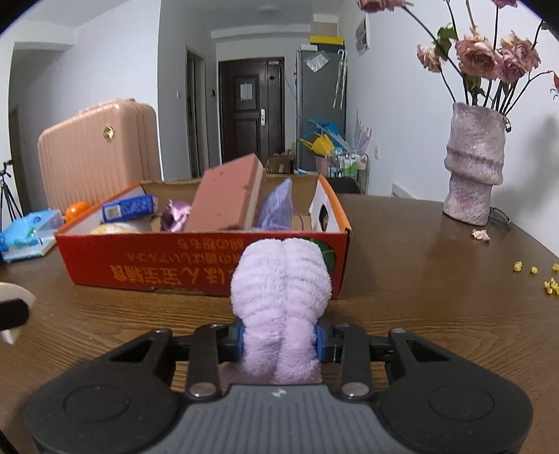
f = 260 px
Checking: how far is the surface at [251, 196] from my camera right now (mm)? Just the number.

241

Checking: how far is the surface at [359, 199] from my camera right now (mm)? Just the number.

522

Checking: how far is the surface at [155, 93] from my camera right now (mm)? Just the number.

2069

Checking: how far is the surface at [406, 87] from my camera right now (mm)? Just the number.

1041

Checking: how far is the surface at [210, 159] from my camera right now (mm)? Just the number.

3835

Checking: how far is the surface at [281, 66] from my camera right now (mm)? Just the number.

3643

